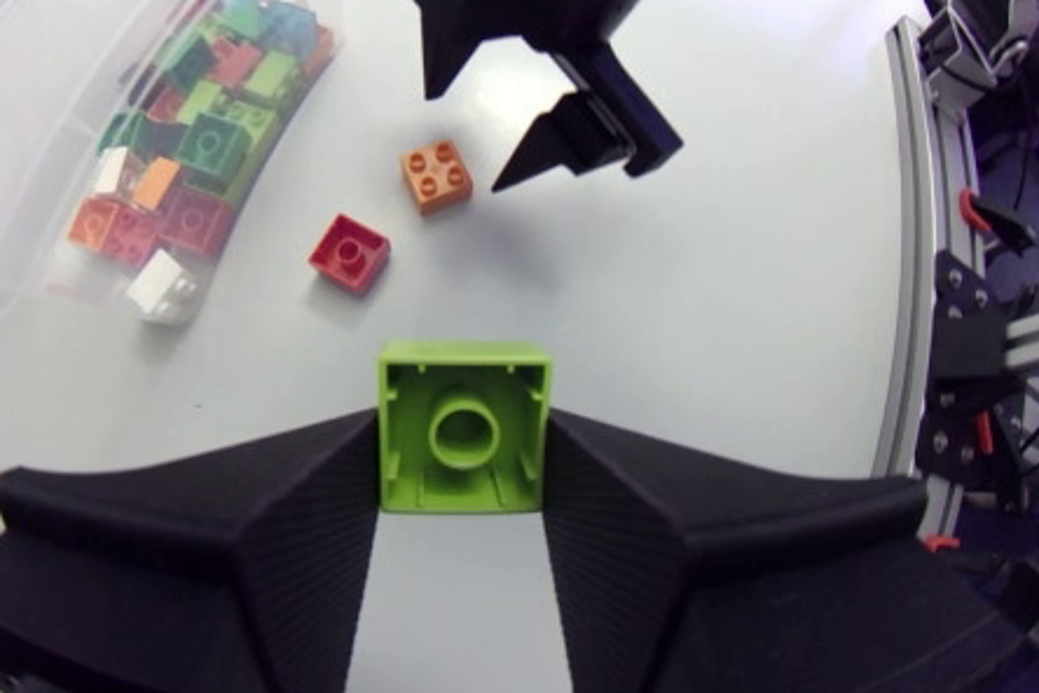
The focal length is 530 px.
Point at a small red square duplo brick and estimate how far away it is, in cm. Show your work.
Location: (349, 256)
Edges: (334, 282), (366, 228)
Apparent size = √((366 - 334)² + (282 - 228)²) = 63 px
True size ≈ 3.4 cm
Distance from the camera = focal length × true size / apparent size = 530 × 3.4 / 63 = 28.6 cm
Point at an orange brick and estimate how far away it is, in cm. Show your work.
Location: (431, 167)
Edges: (409, 186), (464, 166)
Apparent size = √((464 - 409)² + (186 - 166)²) = 59 px
True size ≈ 3.2 cm
Distance from the camera = focal length × true size / apparent size = 530 × 3.2 / 59 = 28.7 cm
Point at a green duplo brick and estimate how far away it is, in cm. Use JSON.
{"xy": [464, 389], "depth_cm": 9.5}
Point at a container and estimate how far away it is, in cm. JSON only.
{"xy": [111, 69], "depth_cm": 12.8}
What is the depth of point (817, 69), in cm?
35.1
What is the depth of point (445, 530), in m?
0.255
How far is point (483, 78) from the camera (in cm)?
33.0
